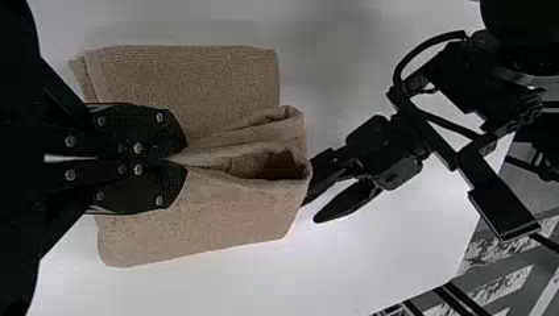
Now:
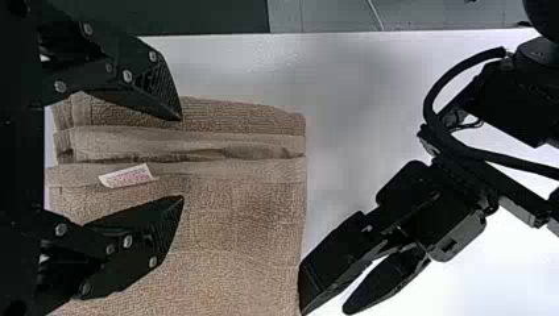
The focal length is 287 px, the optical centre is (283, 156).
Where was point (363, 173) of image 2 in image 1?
[341, 116]
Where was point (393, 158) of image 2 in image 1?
[368, 109]
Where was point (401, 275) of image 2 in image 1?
[358, 198]
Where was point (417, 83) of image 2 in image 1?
[402, 48]
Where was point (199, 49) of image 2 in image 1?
out of view
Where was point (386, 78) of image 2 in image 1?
[377, 38]
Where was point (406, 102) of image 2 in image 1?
[390, 62]
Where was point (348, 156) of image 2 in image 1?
[332, 99]
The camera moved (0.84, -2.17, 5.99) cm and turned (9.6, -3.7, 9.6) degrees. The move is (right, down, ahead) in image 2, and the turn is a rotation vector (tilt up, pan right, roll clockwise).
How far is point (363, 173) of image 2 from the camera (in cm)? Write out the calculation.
Same point in image 1: (341, 116)
Lens distortion: small
With the camera's turn undone = (341, 116) rotated by (-9.6, 3.7, -9.6) degrees = (356, 153)
Shift in y = 153 - 173 = -20 px
Pixels from centre = 153 - 156 = -3 px
Depth = (focal length * move down - pixels from centre * move ahead) / shift = (287 * (-2.17) - (-3) * 5.99) / (-20) = (-622.79 - (-17.97)) / (-20) = -604.82 / (-20) = 30.2 cm
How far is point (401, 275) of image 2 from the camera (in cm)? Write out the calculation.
Same point in image 1: (358, 198)
Lens distortion: small
With the camera's turn undone = (358, 198) rotated by (-9.6, 3.7, -9.6) degrees = (392, 234)
Shift in y = 234 - 275 = -41 px
Pixels from centre = 234 - 156 = 78 px
Depth = (focal length * move down - pixels from centre * move ahead) / shift = (287 * (-2.17) - 78 * 5.99) / (-41) = (-622.79 - 467.22) / (-41) = -1090.01 / (-41) = 26.6 cm
